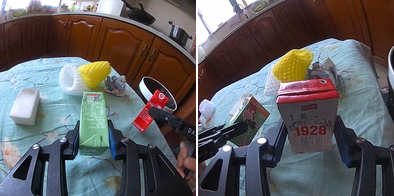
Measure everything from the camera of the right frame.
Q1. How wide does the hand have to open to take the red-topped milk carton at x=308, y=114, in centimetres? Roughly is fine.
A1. I'd say 5 centimetres.

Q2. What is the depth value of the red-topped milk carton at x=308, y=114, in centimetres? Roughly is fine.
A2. Around 10 centimetres.

